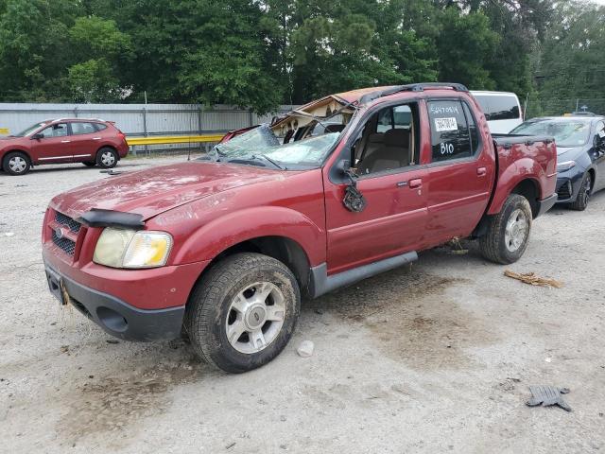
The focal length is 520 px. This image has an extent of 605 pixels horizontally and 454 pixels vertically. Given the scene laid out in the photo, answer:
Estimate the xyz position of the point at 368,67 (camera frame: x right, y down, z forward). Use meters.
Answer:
(3.20, -7.77, 25.39)

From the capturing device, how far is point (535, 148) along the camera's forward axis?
5.73 metres

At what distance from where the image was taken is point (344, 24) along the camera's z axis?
2372 cm

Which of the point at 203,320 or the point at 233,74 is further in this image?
the point at 233,74

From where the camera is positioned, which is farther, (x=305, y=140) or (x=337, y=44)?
(x=337, y=44)

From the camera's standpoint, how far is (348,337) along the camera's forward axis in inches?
158

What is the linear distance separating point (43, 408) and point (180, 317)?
3.18 feet

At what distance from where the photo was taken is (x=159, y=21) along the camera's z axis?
23.7 metres

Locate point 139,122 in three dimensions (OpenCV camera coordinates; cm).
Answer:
(-694, -444, 2216)

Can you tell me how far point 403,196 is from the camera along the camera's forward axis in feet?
14.1

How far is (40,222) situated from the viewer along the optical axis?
7.68 m

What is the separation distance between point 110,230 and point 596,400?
10.1 ft

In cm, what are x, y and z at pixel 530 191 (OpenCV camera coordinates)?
(264, -41, 603)

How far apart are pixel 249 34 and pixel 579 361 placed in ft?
75.6

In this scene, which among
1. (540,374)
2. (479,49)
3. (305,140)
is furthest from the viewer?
(479,49)

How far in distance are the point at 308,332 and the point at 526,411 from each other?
1.67 m

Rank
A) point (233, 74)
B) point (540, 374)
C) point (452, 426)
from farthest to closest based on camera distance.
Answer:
point (233, 74) > point (540, 374) > point (452, 426)

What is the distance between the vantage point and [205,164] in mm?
4387

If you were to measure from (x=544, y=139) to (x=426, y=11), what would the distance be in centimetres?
2757

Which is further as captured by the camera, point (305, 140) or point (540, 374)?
point (305, 140)

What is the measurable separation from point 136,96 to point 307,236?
24408 mm

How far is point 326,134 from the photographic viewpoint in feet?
13.7

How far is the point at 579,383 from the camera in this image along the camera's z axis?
3338mm
